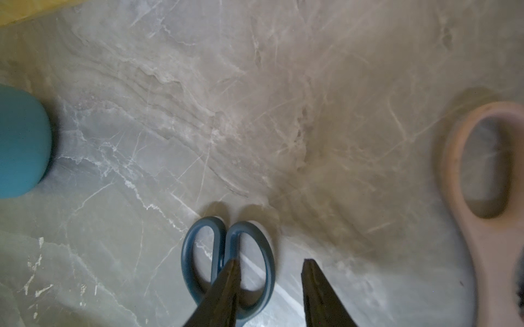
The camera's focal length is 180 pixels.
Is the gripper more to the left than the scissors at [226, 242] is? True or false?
false

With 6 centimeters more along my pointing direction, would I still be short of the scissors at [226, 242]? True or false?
false

